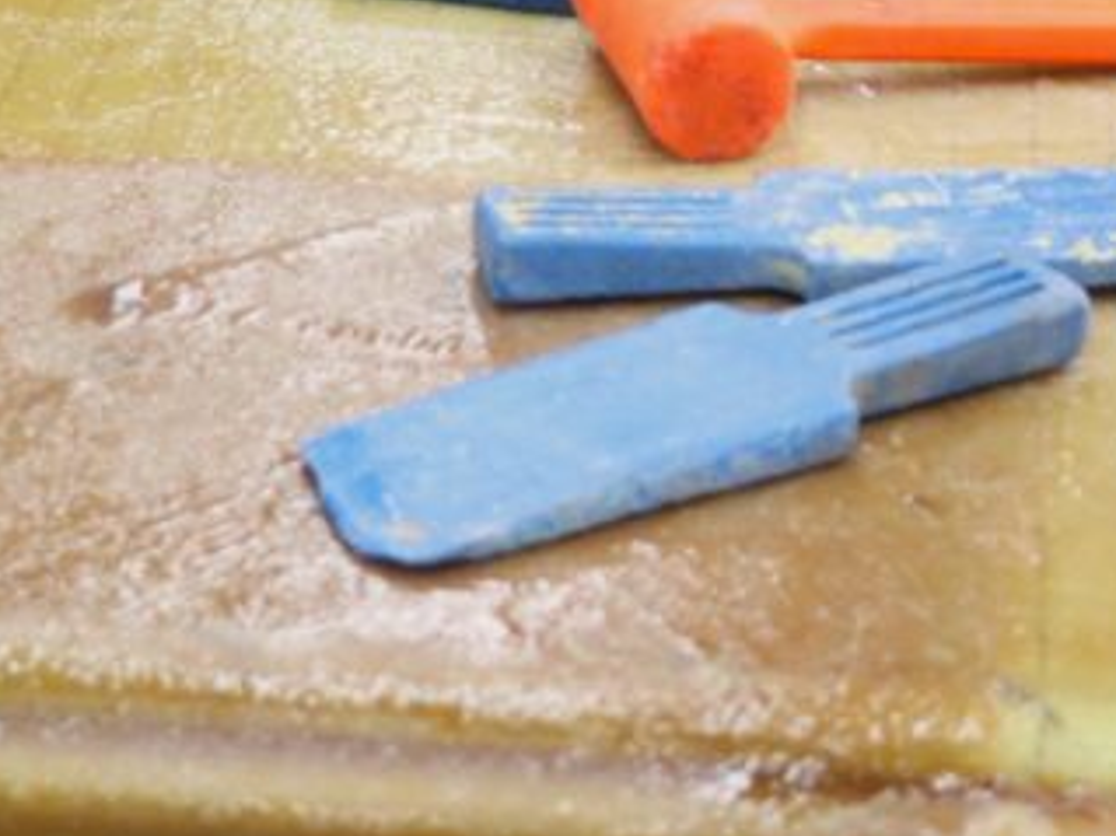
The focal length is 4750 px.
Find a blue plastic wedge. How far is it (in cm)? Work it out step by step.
Location: (680, 407)
Edges: (327, 508), (1079, 302)
Apparent size = sqrt((1079 - 327)^2 + (508 - 302)^2) = 780 px
Physical size ≈ 23.6 cm
Distance from the camera = focal length * physical size / apparent size = 4750 * 23.6 / 780 = 143.7 cm
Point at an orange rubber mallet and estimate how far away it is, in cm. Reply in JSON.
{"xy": [757, 40], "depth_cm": 158.1}
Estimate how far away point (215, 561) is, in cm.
140.4
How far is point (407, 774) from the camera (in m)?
1.344
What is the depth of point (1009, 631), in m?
1.396
